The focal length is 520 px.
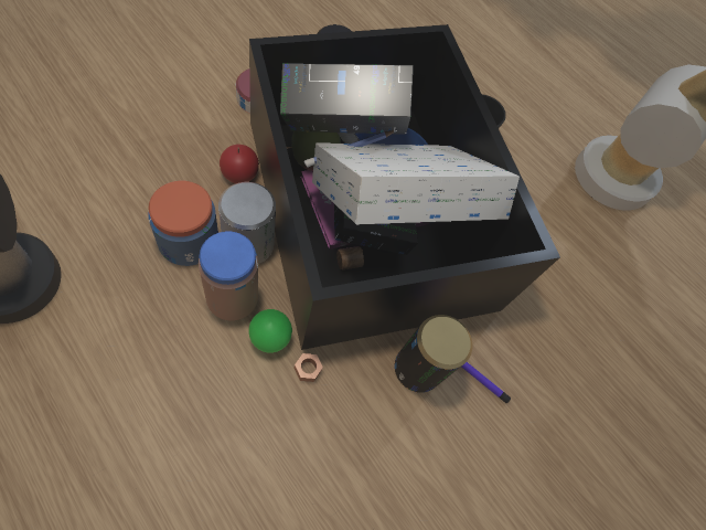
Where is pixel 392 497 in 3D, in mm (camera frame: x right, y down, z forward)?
(47, 282, 636)

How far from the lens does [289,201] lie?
603 millimetres

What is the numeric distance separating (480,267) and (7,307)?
580 mm

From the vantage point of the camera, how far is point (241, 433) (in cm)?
63.9

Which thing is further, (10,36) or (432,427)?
(10,36)

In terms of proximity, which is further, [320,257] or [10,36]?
[10,36]

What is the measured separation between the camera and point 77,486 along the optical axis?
0.58m

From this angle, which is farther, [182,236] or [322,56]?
[322,56]

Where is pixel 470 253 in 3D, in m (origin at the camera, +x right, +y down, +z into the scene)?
(0.179, -0.018, 0.810)

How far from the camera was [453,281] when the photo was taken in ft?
1.99

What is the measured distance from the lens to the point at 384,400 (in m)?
0.69

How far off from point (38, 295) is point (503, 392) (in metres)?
0.62

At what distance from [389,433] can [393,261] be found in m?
0.25

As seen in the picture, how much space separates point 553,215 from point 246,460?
0.61 m

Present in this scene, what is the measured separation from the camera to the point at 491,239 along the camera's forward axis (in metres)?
0.74

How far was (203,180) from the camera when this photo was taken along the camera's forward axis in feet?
2.62

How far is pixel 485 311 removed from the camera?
2.494ft
